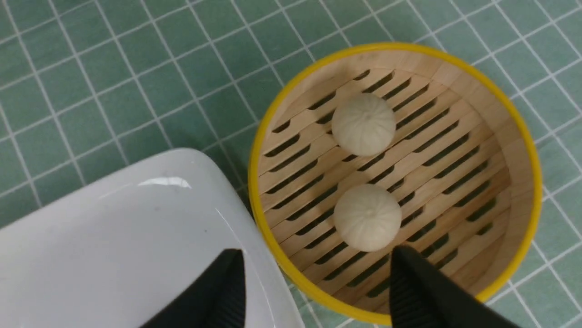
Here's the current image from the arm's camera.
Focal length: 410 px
point [253, 90] z distance from camera: 408 mm.
farther from viewpoint point [174, 201] vs point [197, 285]: Point [174, 201].
farthest of point [308, 270] and point [127, 118]: Point [127, 118].
point [21, 201] observed depth: 366 mm.
distance point [127, 118] to point [308, 270]: 224 mm.
point [260, 151] z-depth: 325 mm.
